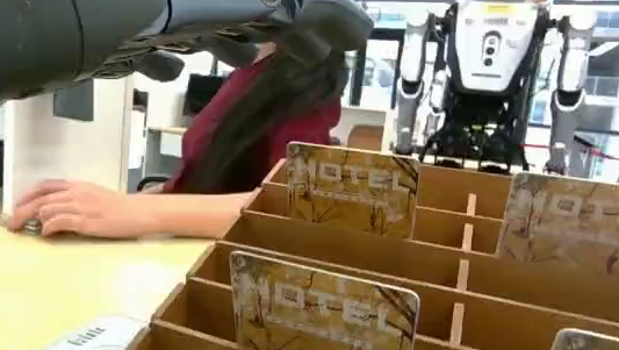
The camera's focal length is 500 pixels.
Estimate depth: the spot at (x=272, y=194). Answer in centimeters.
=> The depth is 24.7 centimeters.
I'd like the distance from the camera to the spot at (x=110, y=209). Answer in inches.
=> I'd say 20.9 inches.
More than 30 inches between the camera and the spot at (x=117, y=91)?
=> no
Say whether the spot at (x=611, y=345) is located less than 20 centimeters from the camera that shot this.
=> yes
